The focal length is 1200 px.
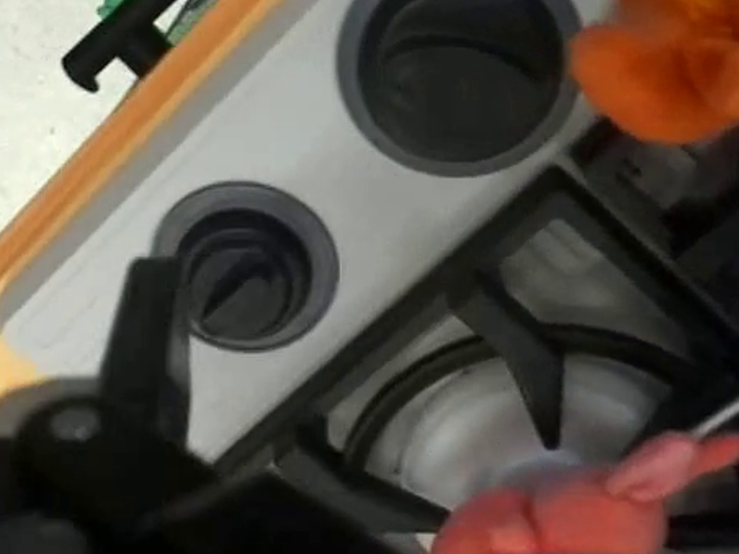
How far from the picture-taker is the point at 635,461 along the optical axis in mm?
291

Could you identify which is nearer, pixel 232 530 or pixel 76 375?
pixel 232 530

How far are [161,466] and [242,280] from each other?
20.1cm

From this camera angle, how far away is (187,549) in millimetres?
92

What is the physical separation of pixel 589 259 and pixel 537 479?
2.36 inches

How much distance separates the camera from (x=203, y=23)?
0.310 metres

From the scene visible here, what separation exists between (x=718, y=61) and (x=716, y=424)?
0.105 meters

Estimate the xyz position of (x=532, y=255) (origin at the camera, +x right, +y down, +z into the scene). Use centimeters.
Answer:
(4.1, -0.6, 30.8)

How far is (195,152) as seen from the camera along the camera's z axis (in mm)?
308

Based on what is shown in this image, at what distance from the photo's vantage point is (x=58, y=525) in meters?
0.102

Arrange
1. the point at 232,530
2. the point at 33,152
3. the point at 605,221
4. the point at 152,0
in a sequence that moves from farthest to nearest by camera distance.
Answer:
the point at 33,152 > the point at 152,0 > the point at 605,221 > the point at 232,530

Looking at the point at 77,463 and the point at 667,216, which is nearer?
the point at 77,463

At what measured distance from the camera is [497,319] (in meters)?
0.299

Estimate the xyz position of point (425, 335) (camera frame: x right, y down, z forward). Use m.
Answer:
(0.015, 0.015, 0.317)

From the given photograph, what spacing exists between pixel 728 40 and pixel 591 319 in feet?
0.317

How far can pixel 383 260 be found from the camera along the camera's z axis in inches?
12.37

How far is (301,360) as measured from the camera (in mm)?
328

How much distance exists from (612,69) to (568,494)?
0.368 ft

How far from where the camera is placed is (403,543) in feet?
1.085

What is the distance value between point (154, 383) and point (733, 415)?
0.711 ft

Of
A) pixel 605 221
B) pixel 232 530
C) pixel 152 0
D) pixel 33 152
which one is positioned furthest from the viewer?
pixel 33 152

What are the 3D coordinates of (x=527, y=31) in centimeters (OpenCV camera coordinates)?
(3.7, -5.8, 28.0)

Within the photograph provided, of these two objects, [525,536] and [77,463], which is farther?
[525,536]
